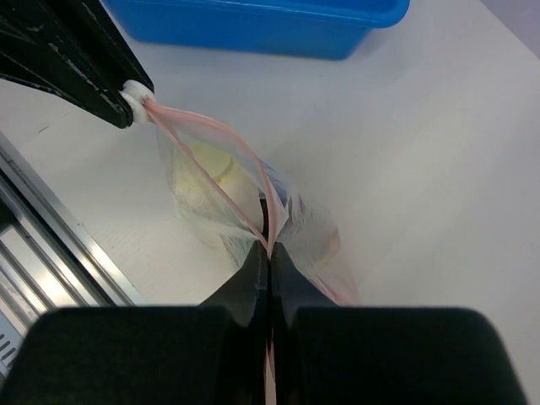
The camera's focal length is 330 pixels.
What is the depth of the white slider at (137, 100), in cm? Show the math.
Real size: about 1.0 cm
Edges: (129, 105), (153, 93)
Size in pixels = sqrt((153 - 129)^2 + (105 - 93)^2) = 27 px
Distance = focal length * real size / size in pixels = 330 * 1.0 / 27 = 12.2 cm
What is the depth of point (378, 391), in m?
0.030
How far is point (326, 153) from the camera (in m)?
0.473
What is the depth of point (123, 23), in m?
0.417
